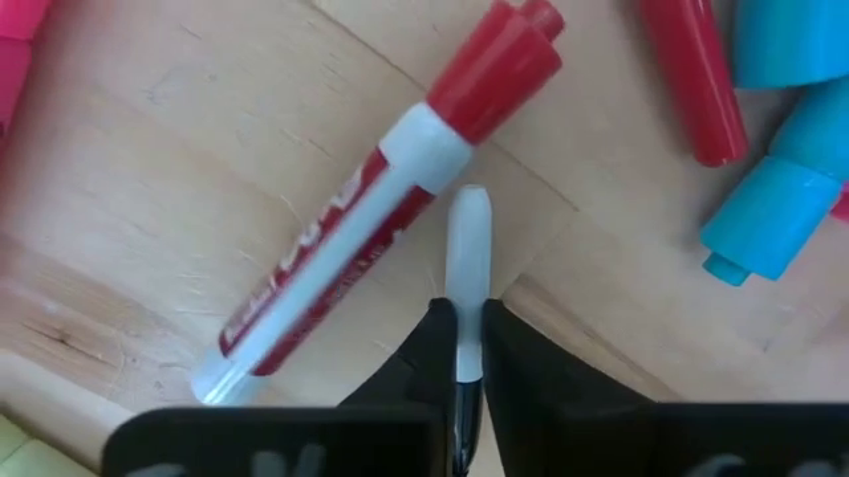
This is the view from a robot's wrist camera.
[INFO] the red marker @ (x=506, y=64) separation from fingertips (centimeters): 6.0
